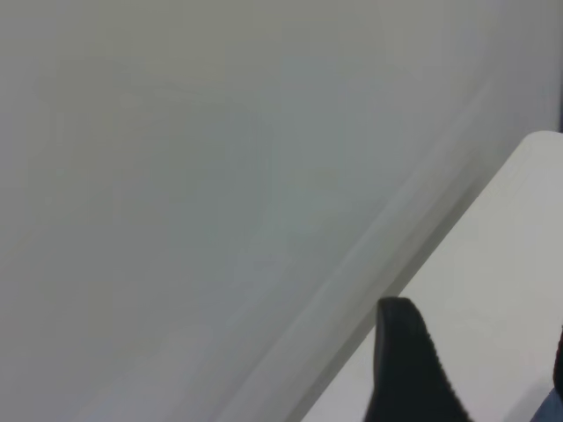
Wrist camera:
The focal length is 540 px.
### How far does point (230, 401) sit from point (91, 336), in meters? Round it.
0.21 meters

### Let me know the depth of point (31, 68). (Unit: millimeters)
355 millimeters

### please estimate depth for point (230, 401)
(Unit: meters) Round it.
0.61 meters

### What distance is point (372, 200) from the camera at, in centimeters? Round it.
68 centimeters

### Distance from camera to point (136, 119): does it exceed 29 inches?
no

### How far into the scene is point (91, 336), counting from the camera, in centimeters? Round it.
46 centimeters

